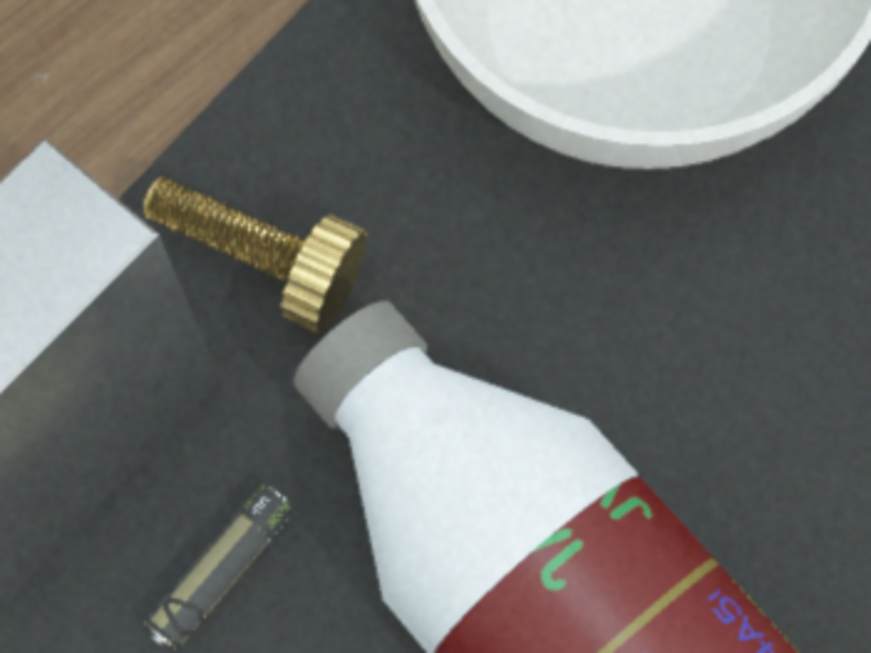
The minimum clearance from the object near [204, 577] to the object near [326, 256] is 0.040 m.
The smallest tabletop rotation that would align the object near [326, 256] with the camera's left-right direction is 26 deg.
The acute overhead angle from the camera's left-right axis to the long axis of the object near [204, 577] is 51 deg.
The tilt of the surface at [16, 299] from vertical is 90 deg.
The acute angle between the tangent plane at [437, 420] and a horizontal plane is 28 deg.
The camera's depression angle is 71 deg.
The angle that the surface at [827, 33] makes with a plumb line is 24 deg.
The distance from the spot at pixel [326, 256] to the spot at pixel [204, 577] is 0.083 m.
